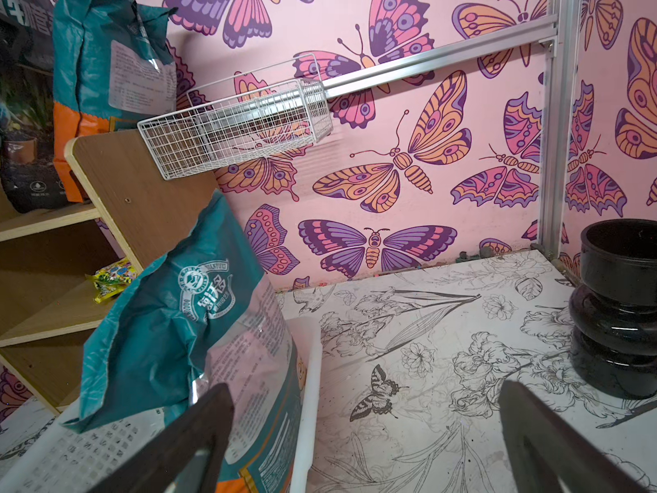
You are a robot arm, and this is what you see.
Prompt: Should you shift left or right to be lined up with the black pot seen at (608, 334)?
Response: right

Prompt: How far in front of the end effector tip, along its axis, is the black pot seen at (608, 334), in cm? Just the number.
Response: 17.2

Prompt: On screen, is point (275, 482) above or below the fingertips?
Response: below

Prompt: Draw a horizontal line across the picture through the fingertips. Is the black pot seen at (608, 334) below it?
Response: no

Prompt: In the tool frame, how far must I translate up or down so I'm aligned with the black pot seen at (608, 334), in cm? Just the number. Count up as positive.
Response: -13.5

